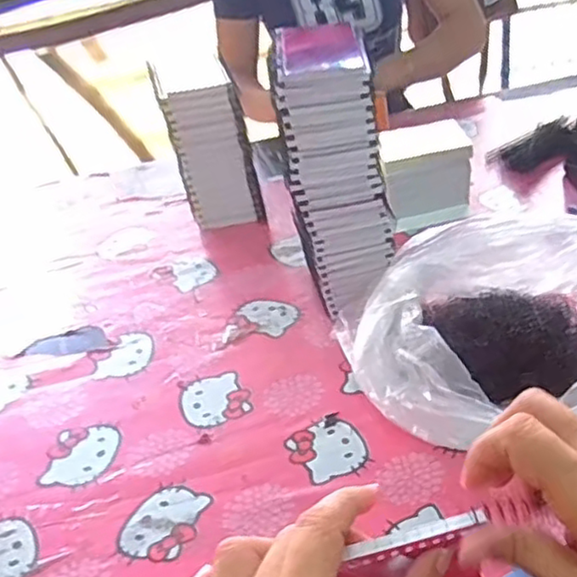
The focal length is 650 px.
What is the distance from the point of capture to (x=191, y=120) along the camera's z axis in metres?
0.966

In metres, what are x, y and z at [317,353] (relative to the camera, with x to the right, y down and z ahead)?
(0.036, 0.080, 0.789)

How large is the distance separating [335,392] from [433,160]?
0.422m

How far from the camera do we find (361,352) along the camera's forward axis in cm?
68.6

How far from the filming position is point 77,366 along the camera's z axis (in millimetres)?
845

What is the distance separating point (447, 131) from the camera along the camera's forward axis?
3.264 ft

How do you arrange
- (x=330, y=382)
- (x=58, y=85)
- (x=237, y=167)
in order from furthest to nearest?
(x=58, y=85), (x=237, y=167), (x=330, y=382)

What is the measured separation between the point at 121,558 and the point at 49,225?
66.9 centimetres

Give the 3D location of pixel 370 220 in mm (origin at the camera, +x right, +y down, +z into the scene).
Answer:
(96, -73, 760)

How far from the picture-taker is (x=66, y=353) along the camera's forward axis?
2.855 ft

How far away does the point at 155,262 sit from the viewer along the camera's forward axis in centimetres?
101.0

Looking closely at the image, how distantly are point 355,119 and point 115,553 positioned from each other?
477 millimetres

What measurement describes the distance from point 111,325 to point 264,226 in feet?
0.896

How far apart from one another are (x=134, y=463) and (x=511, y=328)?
41.9 cm

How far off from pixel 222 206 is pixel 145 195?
7.46 inches

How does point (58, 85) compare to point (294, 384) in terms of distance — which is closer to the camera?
point (294, 384)

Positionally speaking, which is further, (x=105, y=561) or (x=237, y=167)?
(x=237, y=167)

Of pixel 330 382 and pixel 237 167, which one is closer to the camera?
pixel 330 382

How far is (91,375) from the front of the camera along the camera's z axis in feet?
2.710

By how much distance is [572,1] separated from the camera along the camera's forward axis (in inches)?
72.82

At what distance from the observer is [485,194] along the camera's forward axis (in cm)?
101.2

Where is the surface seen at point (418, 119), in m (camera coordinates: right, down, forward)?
(0.296, -0.363, 1.514)

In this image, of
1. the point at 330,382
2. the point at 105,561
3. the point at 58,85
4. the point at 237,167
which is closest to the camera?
the point at 105,561
